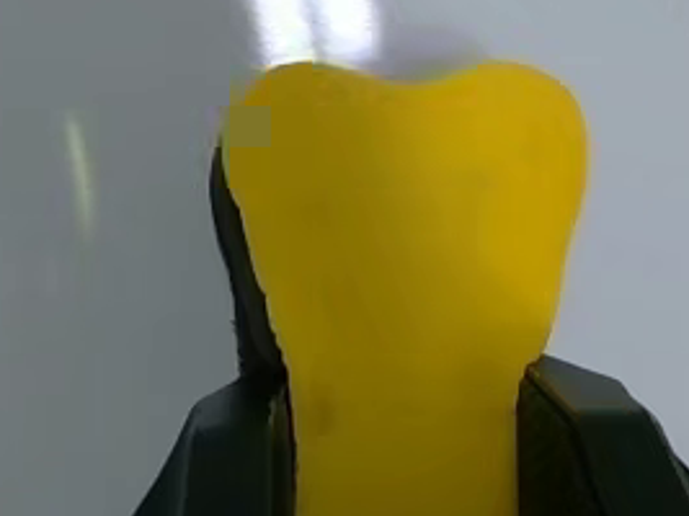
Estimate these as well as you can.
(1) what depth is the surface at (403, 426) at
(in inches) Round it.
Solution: Maybe 4 in.
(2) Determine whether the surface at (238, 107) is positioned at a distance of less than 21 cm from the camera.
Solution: Yes.
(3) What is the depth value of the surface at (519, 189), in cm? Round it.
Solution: I'd estimate 10 cm.
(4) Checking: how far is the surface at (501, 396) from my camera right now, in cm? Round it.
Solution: Close to 9 cm.
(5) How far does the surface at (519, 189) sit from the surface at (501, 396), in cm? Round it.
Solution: It comes to 2 cm.
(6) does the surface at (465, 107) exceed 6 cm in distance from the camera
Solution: Yes.
